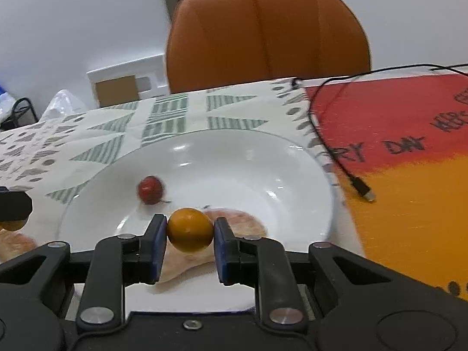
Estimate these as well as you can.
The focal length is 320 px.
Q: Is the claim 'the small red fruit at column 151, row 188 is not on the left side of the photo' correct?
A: No.
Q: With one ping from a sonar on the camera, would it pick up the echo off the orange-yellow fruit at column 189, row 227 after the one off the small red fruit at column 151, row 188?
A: No.
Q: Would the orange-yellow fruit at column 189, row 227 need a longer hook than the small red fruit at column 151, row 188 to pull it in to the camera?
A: No.
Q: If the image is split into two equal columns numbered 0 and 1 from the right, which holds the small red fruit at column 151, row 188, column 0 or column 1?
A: Column 1.
